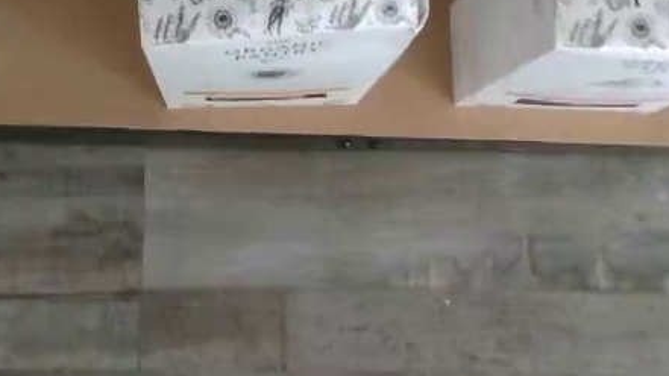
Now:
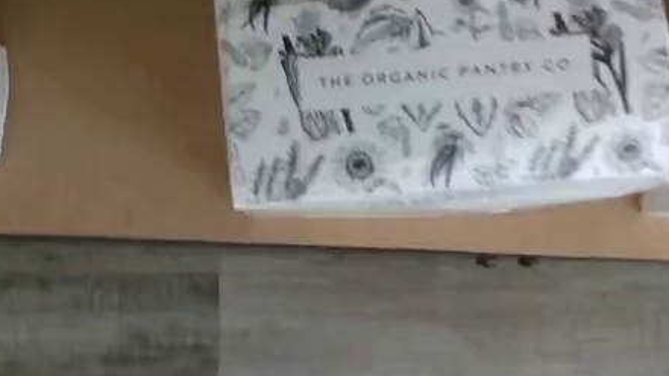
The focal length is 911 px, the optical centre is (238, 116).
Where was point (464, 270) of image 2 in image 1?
[334, 161]
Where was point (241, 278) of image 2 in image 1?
[162, 169]
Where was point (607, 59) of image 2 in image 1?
out of view
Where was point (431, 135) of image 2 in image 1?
[268, 0]
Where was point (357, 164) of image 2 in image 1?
[221, 18]
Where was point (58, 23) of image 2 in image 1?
out of view
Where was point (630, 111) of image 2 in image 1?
out of view
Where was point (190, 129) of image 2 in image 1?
[120, 44]
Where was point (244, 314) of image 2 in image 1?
[164, 198]
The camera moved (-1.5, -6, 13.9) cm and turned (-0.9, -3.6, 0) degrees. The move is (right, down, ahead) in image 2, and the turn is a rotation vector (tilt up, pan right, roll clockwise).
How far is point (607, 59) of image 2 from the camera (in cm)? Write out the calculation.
In image 1: out of view, so can't triangulate
Depth by eye ≈ 24.1 cm
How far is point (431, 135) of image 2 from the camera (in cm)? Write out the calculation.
In image 1: (268, 0)
Lens distortion: small
With the camera's turn undone = (268, 0) rotated by (0.9, 3.6, 0) degrees = (326, -15)
Parallax in y = -15 − 135 = -150 px
Pixels from centre = -15 − 116 = -131 px
Depth = (focal length × move down − pixels from centre × move ahead) / parallax = (911 × (-6) − (-131) × 13.9) / (-150) = (-5466 − (-1820.9)) / (-150) = -3645.1 / (-150) = 24.3 cm
